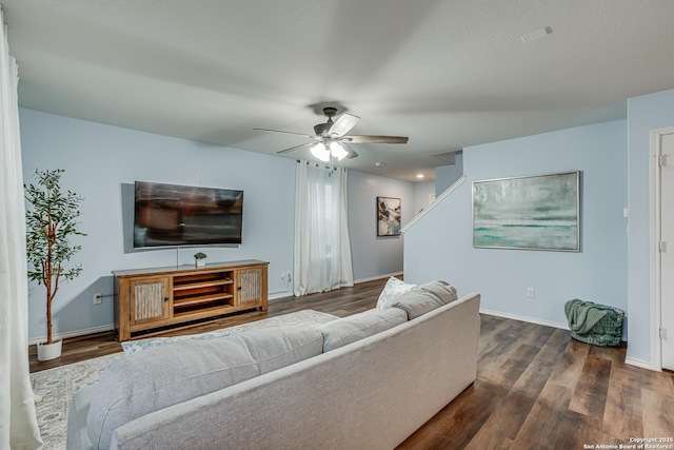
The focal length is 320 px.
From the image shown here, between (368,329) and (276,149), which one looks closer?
(368,329)

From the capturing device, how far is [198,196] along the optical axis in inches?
166

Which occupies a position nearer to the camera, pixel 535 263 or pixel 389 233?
pixel 535 263

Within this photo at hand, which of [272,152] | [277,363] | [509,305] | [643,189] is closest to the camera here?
[277,363]

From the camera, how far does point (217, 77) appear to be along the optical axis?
8.09 feet

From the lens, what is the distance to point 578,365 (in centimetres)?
277

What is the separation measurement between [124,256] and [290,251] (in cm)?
240

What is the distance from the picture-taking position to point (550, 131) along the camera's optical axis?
382cm

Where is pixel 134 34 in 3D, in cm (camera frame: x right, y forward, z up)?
(-121, 191, 114)

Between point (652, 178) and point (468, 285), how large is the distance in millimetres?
2400

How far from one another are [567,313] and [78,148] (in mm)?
5666

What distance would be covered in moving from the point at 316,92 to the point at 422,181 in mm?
5740

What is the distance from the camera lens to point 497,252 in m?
4.31

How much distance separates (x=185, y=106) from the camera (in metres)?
3.06

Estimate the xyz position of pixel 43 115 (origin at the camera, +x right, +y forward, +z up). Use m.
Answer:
(-3.00, 3.26, 1.12)

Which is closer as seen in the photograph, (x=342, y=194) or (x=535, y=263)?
(x=535, y=263)

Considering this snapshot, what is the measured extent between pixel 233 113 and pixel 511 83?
2542 mm

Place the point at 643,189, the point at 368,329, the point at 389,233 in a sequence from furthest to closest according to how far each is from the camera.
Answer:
the point at 389,233
the point at 643,189
the point at 368,329

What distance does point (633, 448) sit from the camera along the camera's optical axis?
1736 millimetres

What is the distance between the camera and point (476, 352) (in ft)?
8.05

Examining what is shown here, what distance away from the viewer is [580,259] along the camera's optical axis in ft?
12.0

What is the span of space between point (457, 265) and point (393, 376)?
3.44 metres

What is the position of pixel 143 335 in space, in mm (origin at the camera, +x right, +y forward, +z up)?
(-2095, 3461, -1199)
